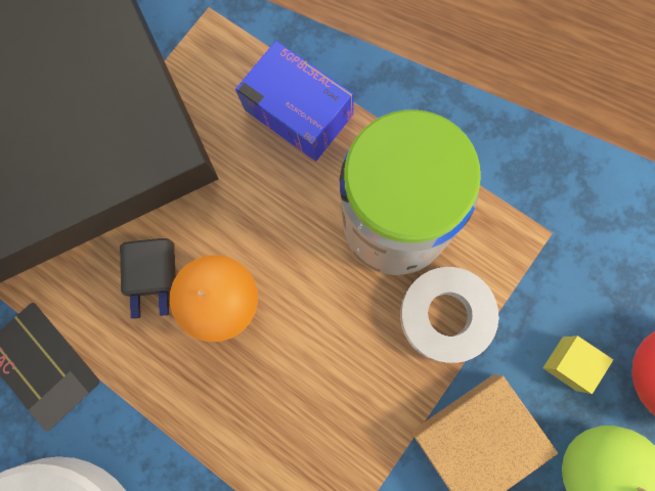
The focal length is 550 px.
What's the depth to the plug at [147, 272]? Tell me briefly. About 0.41 m.
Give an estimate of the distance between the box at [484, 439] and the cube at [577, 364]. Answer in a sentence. The distance is about 0.08 m.
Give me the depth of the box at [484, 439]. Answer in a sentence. The depth is 0.37 m.
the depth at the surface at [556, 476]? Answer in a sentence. I'd estimate 0.39 m.
